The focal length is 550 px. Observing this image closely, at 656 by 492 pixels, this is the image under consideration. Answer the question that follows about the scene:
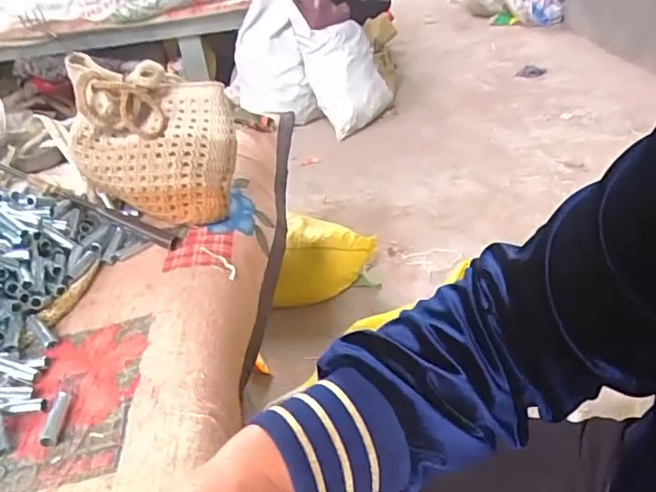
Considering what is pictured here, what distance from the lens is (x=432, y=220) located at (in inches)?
64.20

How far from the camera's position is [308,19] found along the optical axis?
208.2 centimetres

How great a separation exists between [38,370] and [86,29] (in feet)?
7.034

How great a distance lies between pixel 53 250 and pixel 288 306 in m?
0.791

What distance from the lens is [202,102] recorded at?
2.049 ft

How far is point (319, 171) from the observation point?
1981 mm

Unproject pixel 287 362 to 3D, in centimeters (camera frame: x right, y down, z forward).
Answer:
(-8.7, 24.8, 117.1)

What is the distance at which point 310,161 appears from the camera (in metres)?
2.054

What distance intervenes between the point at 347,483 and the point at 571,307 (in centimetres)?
14.9

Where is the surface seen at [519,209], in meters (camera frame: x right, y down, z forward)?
(0.565, -0.107, 1.624)

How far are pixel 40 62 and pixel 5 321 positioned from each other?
2053mm

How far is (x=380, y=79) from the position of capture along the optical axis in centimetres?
235.2

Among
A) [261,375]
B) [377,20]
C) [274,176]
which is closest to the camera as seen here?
[274,176]

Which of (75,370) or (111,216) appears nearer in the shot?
(75,370)

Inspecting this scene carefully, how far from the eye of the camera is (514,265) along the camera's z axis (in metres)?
0.311

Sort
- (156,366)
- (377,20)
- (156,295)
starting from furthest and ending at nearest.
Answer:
(377,20) > (156,295) > (156,366)

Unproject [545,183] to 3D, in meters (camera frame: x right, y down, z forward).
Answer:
(0.692, -0.199, 1.747)

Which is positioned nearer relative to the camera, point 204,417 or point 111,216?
point 204,417

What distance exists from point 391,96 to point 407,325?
7.199 ft

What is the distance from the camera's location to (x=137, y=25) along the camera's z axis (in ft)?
7.251

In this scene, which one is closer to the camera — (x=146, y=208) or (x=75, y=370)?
(x=75, y=370)

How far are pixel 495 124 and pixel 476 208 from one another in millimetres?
726

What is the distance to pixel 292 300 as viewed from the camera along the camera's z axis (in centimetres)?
132.7
